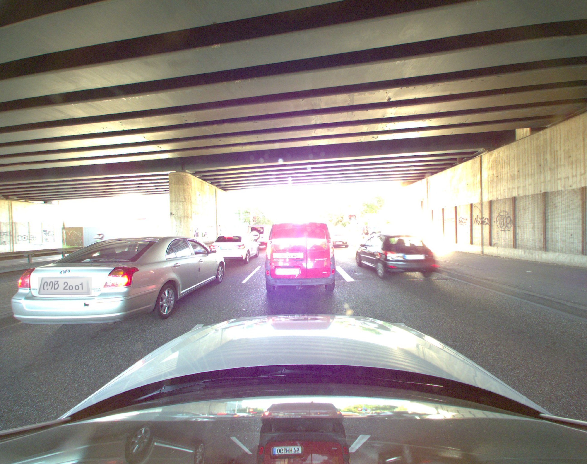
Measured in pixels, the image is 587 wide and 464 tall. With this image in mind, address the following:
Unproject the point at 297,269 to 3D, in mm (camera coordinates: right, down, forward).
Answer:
(-14, 900, 5179)

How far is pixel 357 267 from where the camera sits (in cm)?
883

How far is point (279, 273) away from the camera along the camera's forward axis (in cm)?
521

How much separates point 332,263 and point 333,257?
163 mm

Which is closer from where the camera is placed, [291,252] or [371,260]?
[291,252]

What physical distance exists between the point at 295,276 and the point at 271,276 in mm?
566

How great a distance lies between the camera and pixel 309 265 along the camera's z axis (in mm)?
5146

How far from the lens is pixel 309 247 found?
5184 millimetres

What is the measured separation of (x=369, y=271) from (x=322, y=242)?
3601 mm

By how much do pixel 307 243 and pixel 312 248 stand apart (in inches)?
6.7

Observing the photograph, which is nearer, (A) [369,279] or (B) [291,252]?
(B) [291,252]

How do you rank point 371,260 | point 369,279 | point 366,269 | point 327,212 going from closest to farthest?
point 369,279 < point 371,260 < point 366,269 < point 327,212

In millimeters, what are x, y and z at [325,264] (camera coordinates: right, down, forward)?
(668, 795, 5205)

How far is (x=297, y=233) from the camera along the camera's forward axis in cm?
522

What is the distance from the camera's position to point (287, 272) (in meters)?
5.17

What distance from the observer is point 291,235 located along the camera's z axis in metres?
5.21

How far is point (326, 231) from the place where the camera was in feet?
17.3

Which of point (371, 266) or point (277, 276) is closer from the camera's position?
point (277, 276)

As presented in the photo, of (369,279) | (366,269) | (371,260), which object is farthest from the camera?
(366,269)

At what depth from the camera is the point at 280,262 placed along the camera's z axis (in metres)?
5.20

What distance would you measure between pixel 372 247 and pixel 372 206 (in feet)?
217

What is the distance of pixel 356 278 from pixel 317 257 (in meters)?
2.42

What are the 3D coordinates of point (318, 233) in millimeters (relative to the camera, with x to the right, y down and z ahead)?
(511, 60, 5265)
